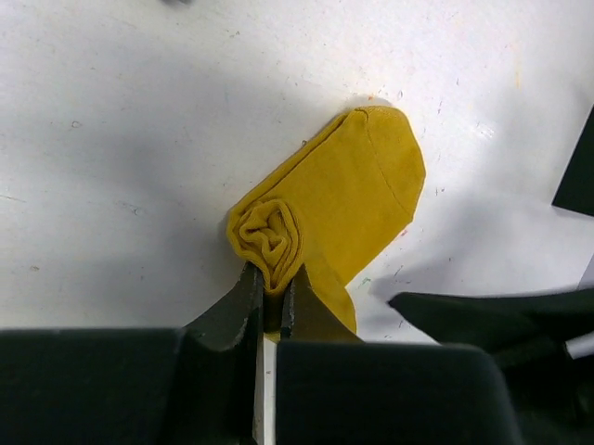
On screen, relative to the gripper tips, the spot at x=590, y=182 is higher.
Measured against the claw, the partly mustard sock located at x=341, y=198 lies right.
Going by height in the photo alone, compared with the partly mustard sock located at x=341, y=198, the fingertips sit lower.
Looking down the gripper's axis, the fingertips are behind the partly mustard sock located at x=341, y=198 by 0.041 m.
